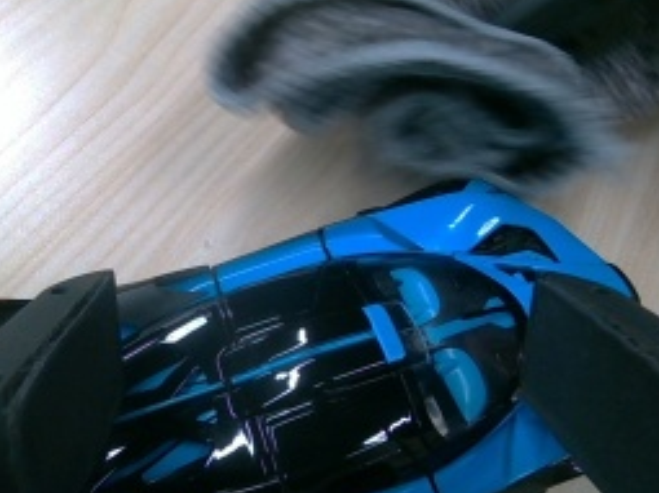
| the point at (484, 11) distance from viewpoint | 13.8 centimetres |
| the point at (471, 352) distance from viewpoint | 11.0 centimetres |
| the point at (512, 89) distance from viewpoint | 12.1 centimetres |
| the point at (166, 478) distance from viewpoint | 8.9 centimetres |
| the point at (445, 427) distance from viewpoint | 10.0 centimetres |
